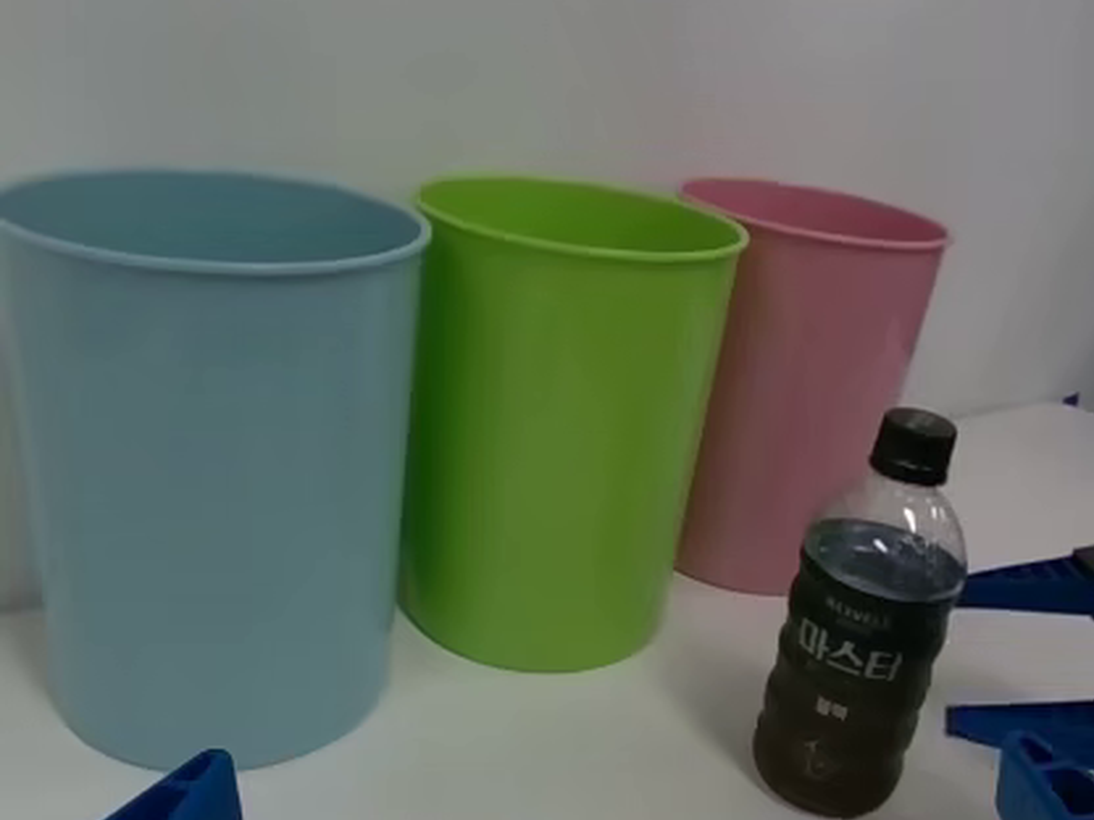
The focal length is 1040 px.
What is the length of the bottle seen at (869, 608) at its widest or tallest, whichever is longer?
0.175 meters.
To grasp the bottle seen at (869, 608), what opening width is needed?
0.062 meters.
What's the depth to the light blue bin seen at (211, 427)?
0.359 meters.
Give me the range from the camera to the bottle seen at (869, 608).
0.398 meters.
